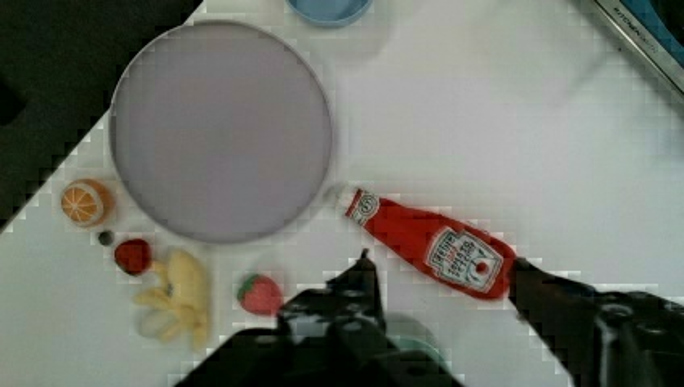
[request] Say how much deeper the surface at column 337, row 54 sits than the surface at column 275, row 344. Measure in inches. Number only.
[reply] 18.8
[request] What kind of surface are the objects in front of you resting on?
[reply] They are resting on a smooth, white tabletop.
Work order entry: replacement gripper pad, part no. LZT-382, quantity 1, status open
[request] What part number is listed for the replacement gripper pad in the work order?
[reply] The part number listed is LZT-382.
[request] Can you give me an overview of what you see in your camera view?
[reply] I see a white table with a large round greyish plate, a red ketchup packet or bottle with a pale label, and several small items such as an orange half, red strawberry-like pieces and a yellow toy-like object. Part of a blue bowl or cup shows at the top edge, and a blue object with a metallic rim is in the top right corner. My dark gripper fingers reach in from the bottom, and a dark floor-like area is visible at the top left.
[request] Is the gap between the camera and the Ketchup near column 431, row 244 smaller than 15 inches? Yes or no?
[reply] No
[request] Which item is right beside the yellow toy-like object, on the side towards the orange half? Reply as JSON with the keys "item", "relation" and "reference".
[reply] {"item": "dark red strawberry-like object", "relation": "next to", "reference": "yellow toy-like object"}
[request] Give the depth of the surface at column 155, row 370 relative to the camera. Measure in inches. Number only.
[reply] 22.3
